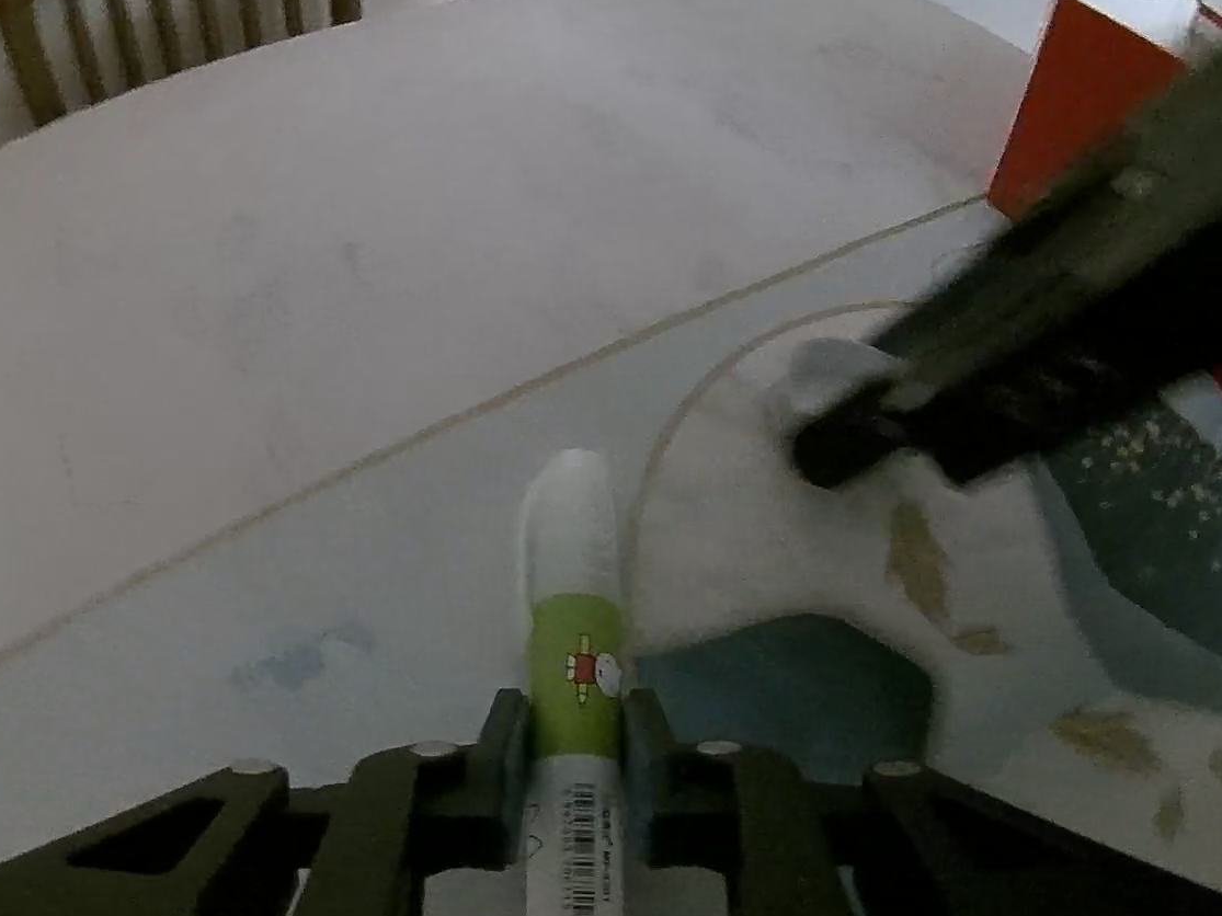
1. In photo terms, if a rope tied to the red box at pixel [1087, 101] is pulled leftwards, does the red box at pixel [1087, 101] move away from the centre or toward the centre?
toward the centre
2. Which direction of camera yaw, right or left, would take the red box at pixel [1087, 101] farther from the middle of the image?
left
